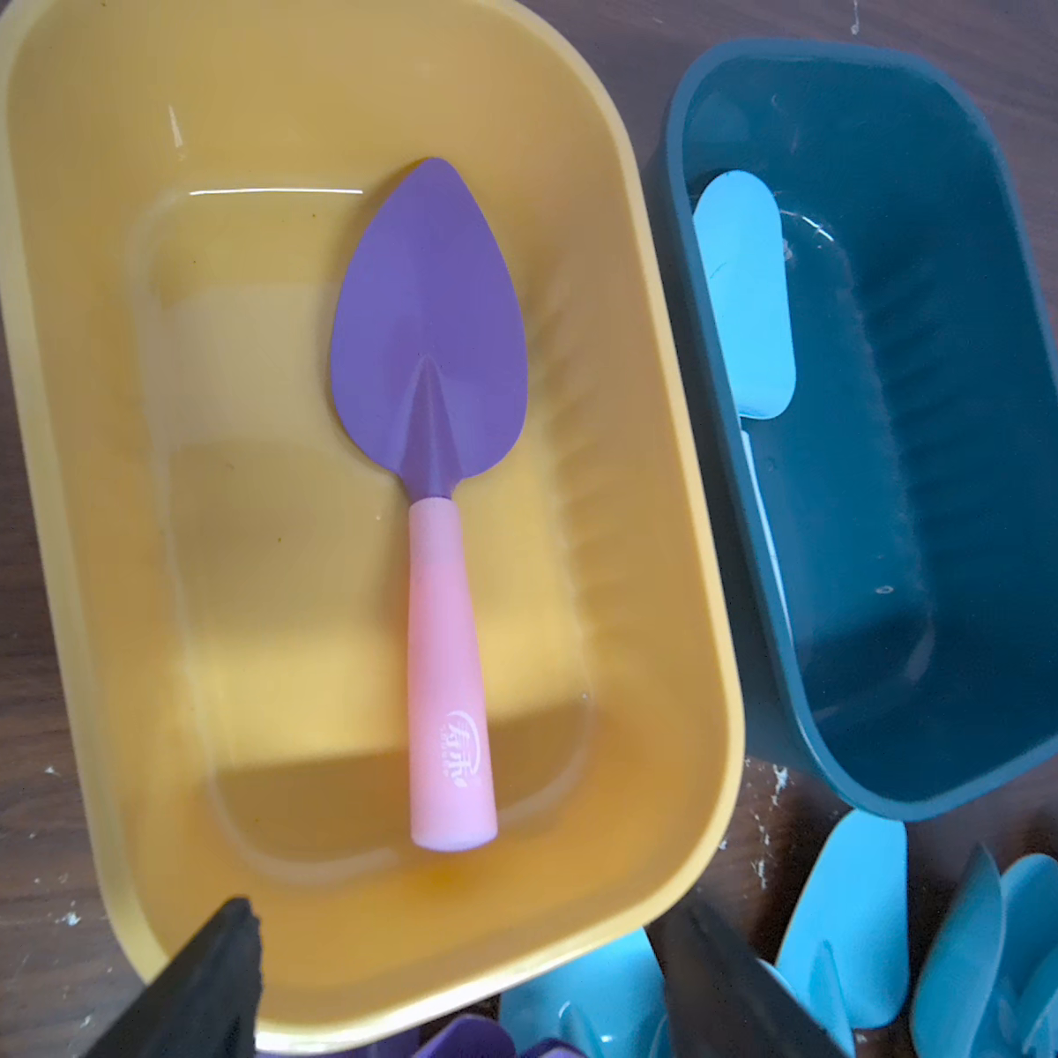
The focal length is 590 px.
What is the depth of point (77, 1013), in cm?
17.2
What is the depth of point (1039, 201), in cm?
35.1
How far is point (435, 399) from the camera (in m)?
0.205
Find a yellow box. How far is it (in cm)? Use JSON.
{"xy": [52, 458], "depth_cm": 12.9}
